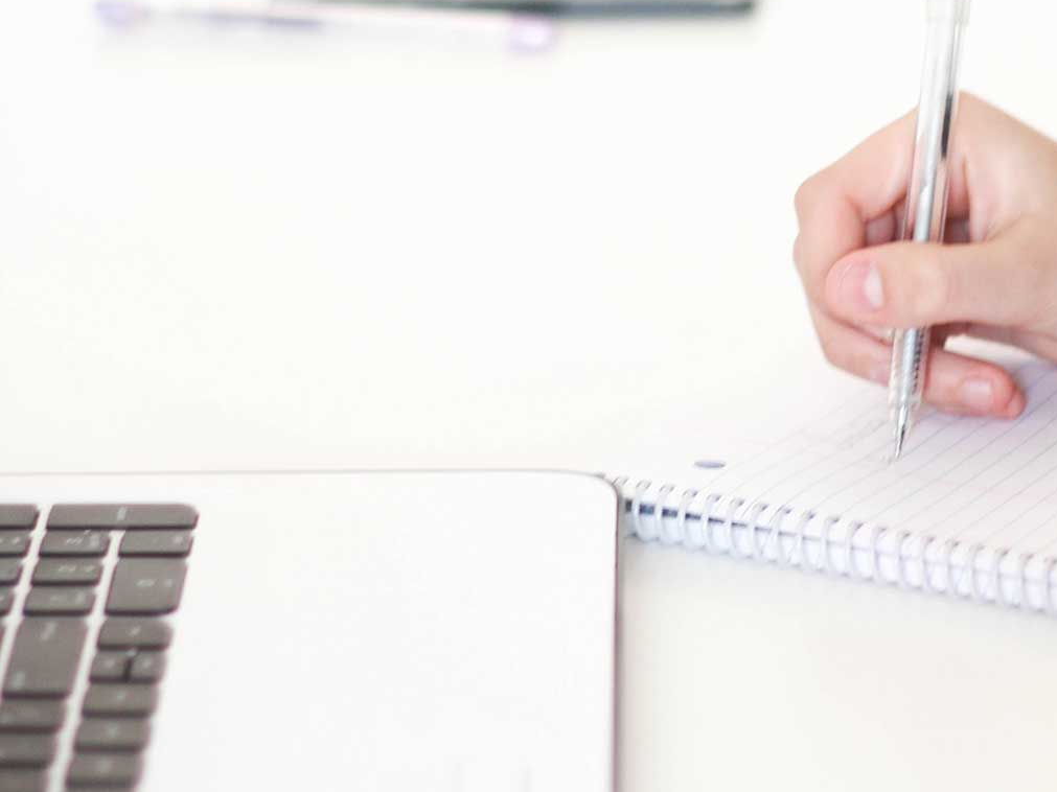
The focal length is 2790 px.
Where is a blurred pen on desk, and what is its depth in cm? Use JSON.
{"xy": [345, 20], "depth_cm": 83.4}
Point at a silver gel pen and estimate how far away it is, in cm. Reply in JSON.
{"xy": [939, 85], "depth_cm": 58.8}
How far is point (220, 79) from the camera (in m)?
0.792
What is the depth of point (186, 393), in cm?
60.2
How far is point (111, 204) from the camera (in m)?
0.697
